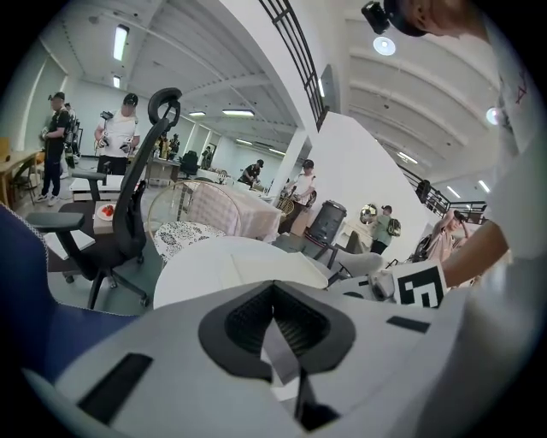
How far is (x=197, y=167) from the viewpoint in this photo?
381.8 cm

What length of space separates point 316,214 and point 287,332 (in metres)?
3.519

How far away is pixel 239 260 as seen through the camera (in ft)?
0.913

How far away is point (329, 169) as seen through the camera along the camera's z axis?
326.2 centimetres

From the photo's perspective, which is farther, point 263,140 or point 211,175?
point 263,140

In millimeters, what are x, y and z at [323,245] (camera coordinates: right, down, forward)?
(1206, 633, 2855)

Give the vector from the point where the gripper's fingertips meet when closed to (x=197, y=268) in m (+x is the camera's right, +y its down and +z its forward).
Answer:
(-0.191, 0.071, 0.172)

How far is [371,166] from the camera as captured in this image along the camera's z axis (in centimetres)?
279.4

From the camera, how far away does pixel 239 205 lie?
0.897 meters

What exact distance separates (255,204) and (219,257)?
2.675 feet

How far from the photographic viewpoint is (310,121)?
101.59 inches

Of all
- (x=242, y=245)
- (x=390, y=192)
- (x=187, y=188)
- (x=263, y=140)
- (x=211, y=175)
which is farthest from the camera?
(x=263, y=140)

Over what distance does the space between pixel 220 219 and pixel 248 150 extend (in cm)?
513.8

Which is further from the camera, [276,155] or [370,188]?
[276,155]

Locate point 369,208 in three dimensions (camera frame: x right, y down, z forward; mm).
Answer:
(2602, -260, 2946)

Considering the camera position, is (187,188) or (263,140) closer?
(187,188)

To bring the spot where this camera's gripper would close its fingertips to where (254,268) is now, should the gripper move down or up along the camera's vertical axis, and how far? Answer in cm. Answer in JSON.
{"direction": "down", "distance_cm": 5.9}

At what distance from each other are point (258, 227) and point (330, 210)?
85.30 inches

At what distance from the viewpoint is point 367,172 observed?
2.862 meters

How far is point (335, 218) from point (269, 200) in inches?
61.94

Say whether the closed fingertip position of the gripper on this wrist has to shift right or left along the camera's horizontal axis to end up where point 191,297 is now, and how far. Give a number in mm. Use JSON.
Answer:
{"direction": "left", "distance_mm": 170}

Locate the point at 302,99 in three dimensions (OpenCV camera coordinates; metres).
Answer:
(0.598, -2.279, 1.922)

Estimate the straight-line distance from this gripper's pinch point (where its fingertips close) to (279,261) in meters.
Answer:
0.237

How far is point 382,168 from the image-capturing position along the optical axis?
8.768ft

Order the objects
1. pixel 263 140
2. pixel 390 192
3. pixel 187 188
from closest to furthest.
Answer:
pixel 187 188 → pixel 390 192 → pixel 263 140

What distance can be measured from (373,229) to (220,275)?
386.0cm

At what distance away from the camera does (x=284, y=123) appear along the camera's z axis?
10.683 feet
